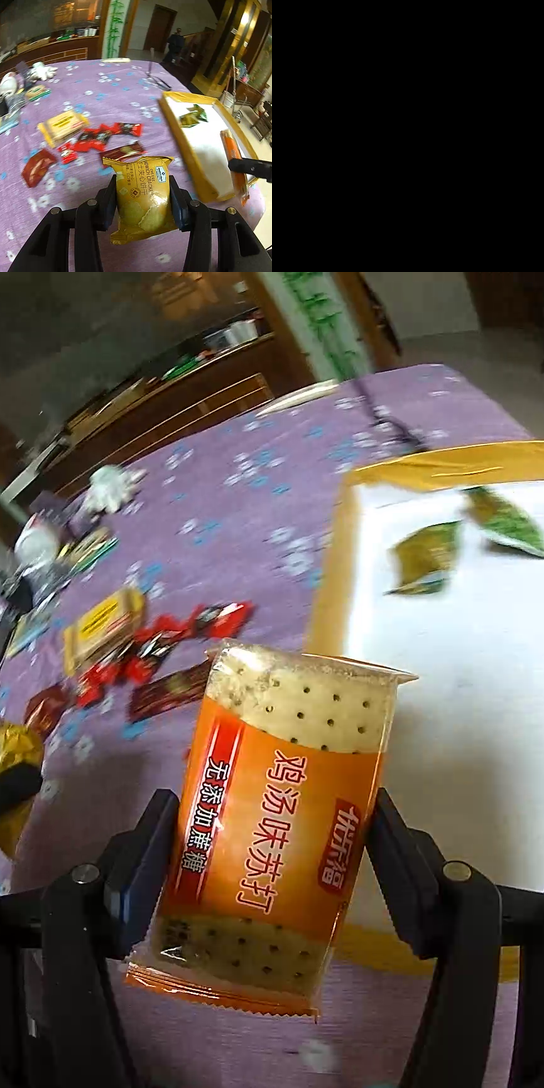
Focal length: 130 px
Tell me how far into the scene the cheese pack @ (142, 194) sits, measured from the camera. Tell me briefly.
Maybe 3.4 in.
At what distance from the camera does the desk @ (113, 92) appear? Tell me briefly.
That's 15.1 in.
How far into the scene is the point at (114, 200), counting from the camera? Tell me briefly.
Depth: 3.5 in.
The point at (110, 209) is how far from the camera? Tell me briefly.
Looks like 3.0 in.
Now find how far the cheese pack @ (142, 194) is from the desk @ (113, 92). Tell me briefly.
About 14.0 in, straight-line.
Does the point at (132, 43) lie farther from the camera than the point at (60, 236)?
yes
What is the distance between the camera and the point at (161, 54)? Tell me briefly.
Somewhere near 153.5 in.
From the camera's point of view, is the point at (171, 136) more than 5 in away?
yes
